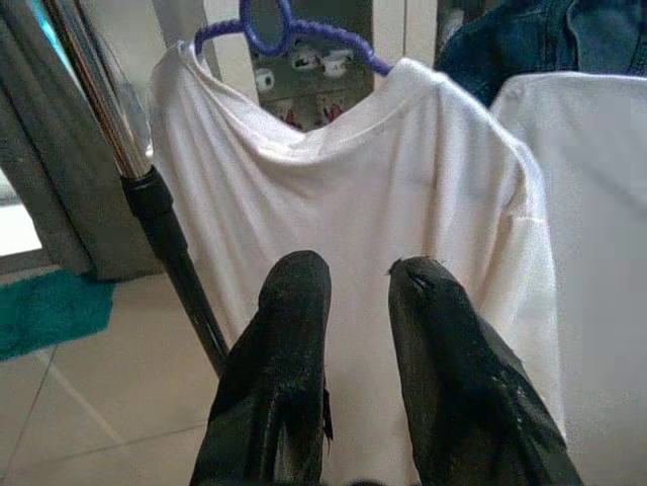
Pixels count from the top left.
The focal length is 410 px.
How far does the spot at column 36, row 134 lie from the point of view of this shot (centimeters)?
99.6 cm.
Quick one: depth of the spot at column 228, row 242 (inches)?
15.9 in.
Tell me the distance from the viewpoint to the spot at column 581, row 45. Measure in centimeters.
35.2 cm.
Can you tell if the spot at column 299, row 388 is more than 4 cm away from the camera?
Yes.
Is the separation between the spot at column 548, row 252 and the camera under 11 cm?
No.
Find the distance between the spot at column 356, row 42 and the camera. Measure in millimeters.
242 mm.
